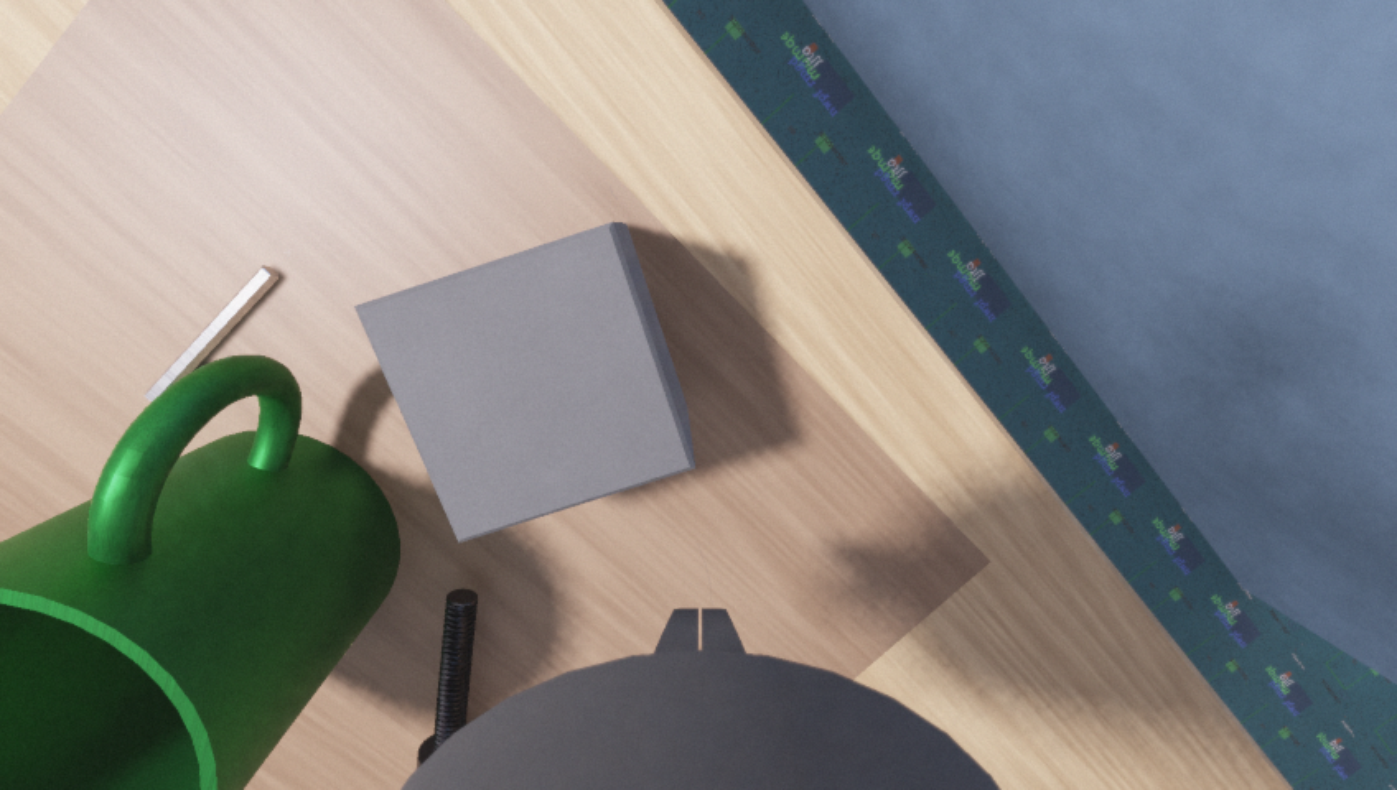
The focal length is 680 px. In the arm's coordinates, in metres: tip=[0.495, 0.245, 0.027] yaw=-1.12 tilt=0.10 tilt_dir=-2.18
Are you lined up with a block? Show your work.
Block: pixel (534, 381)
Spot straight below the gripper: (687, 490)
Offset right in the picture ≈ -0.036 m
Offset up in the picture ≈ 0.050 m
Picture right, in the arm's axes = (cos(yaw), sin(yaw)) = (cos(-1.12), sin(-1.12)) = (0.436, -0.900)
Picture up, in the arm's axes = (-sin(yaw), cos(yaw)) = (0.900, 0.436)
Move = offset right · picture right + offset up · picture up = -0.036 · (0.436, -0.900) + 0.050 · (0.900, 0.436) = (0.029, 0.054) m
Goal = tip + move = (0.495, 0.245) + (0.029, 0.054) = (0.524, 0.299) m
Length of the move = √(0.029² + 0.054²) = 0.061 m
Lined up (within 0.02 m)? 0.061 ≥ 0.02, so no
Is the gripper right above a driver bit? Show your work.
Driver bit: pixel (214, 329)
Spot straight below the gripper: (687, 490)
Offset right in the picture ≈ -0.136 m
Offset up in the picture ≈ 0.054 m
Picture right, in the arm's axes = (cos(yaw), sin(yaw)) = (cos(-1.12), sin(-1.12)) = (0.436, -0.900)
Picture up, in the arm's axes = (-sin(yaw), cos(yaw)) = (0.900, 0.436)
Move = offset right · picture right + offset up · picture up = -0.136 · (0.436, -0.900) + 0.054 · (0.900, 0.436) = (-0.011, 0.146) m
Goal = tip + move = (0.495, 0.245) + (-0.011, 0.146) = (0.484, 0.391) m
Length of the move = √((-0.011)² + 0.146²) = 0.146 m
Lined up (within 0.02 m)? 0.146 ≥ 0.02, so no
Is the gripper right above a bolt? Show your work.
Bolt: pixel (453, 670)
Spot straight below the gripper: (687, 490)
Offset right in the picture ≈ -0.075 m
Offset up in the picture ≈ -0.055 m
Picture right, in the arm's axes = (cos(yaw), sin(yaw)) = (cos(-1.12), sin(-1.12)) = (0.436, -0.900)
Picture up, in the arm's axes = (-sin(yaw), cos(yaw)) = (0.900, 0.436)
Move = offset right · picture right + offset up · picture up = -0.075 · (0.436, -0.900) + (-0.055) · (0.900, 0.436) = (-0.082, 0.044) m
Goal = tip + move = (0.495, 0.245) + (-0.082, 0.044) = (0.413, 0.289) m
Length of the move = √((-0.082)² + 0.044²) = 0.093 m
Lined up (within 0.02 m)? 0.093 ≥ 0.02, so no
